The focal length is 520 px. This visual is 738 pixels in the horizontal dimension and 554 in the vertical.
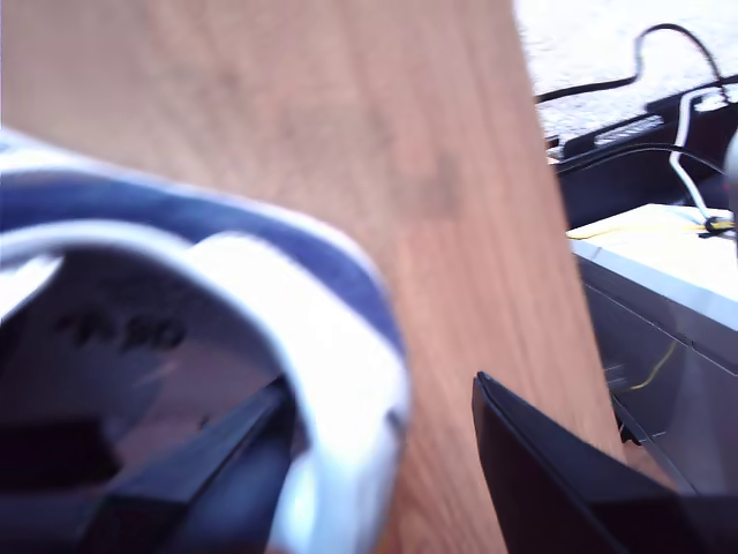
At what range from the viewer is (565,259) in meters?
0.189

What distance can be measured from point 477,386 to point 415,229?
0.072 metres

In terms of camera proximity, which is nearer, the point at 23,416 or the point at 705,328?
the point at 23,416

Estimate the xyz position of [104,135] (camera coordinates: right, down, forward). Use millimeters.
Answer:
(-86, -45, 168)

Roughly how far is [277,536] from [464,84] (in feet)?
0.464

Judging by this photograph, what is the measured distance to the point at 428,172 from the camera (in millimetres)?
178

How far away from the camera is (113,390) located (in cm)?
15.9

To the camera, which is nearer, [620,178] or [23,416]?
[23,416]

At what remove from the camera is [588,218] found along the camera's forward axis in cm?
79.6

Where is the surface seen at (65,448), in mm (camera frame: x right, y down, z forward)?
(-94, 52, 159)

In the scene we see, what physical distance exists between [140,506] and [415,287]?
5.22 inches

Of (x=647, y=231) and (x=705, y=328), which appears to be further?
(x=647, y=231)

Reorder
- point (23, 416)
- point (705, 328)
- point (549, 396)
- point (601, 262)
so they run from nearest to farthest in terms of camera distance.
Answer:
1. point (23, 416)
2. point (549, 396)
3. point (705, 328)
4. point (601, 262)

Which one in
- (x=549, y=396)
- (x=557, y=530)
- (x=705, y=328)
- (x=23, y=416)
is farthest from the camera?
(x=705, y=328)

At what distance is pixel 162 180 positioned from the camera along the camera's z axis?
0.172 meters

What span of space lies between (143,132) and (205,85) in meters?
0.025

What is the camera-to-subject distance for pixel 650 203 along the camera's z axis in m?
0.791

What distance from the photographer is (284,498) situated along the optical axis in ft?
0.373

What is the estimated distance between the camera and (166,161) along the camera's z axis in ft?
0.560

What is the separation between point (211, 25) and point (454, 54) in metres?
0.077

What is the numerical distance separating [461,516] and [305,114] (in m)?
0.165

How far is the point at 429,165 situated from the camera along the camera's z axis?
177 mm

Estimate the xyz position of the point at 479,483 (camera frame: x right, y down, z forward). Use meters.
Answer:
(0.041, 0.082, 0.209)
